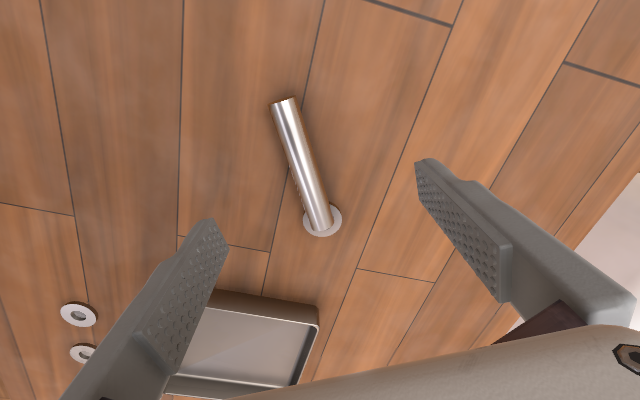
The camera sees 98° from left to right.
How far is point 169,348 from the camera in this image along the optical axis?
0.308 feet

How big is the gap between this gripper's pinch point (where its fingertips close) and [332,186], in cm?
10.5

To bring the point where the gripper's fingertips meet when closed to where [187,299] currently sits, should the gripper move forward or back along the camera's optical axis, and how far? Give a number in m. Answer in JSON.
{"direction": "back", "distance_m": 0.037}

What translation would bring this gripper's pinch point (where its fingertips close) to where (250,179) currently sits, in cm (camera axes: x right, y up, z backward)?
(-5.8, 2.2, -9.8)

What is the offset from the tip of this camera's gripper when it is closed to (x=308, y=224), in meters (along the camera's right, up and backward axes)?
(-0.008, -0.018, -0.113)

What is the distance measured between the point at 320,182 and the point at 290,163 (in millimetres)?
29

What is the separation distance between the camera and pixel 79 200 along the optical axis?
9.81 inches

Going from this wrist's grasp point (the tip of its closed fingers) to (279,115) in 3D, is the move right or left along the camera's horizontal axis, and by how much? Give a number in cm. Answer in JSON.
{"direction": "left", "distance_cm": 2.7}

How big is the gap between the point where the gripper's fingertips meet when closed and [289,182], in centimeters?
10.5

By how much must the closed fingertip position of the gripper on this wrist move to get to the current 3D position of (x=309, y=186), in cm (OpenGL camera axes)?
(-0.6, 1.5, -7.7)

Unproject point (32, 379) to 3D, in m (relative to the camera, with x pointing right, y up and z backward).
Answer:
(-0.373, -0.233, -0.364)

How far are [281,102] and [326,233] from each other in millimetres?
125

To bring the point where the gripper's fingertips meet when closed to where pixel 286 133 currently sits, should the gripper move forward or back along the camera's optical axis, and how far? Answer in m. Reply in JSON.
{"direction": "forward", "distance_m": 0.059}

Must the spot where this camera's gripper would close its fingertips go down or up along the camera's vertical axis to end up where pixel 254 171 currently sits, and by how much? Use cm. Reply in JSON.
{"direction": "up", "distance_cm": 2.9}

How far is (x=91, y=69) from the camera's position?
202mm

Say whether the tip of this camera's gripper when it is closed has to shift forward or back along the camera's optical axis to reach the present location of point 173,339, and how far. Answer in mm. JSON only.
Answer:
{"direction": "back", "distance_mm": 50}

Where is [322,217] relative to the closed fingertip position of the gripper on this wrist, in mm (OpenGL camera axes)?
(4, -10, -91)

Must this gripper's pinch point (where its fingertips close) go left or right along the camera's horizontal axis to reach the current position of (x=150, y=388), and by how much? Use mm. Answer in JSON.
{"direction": "left", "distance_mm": 50}

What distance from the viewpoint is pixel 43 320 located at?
1.037 feet

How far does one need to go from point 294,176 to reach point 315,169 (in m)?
0.018
